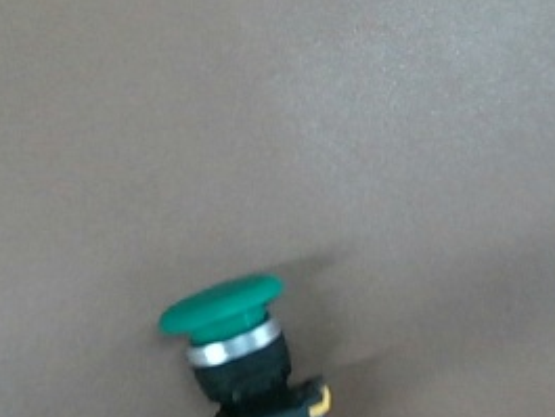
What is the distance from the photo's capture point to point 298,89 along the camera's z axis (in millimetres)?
258

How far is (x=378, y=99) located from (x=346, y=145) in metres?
0.02

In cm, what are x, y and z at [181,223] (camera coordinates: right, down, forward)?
(-3.1, 0.5, 26.3)

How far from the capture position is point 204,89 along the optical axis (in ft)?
0.85

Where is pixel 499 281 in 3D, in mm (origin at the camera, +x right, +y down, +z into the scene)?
(70, 23, 253)

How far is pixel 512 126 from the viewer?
252mm

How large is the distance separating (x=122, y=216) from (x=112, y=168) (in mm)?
16

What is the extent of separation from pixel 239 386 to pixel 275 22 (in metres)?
0.11

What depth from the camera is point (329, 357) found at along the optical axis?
0.26 meters

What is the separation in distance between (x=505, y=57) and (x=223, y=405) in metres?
0.14

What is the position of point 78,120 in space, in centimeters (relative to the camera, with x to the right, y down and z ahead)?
(-6.3, -2.7, 26.5)

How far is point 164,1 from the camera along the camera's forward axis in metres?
0.26

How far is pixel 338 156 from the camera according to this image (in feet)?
0.84

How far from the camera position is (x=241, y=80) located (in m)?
0.26

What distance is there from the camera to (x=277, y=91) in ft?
0.85

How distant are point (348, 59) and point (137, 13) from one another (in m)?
0.07

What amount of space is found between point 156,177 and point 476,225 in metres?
0.10

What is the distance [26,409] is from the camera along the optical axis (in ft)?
0.88
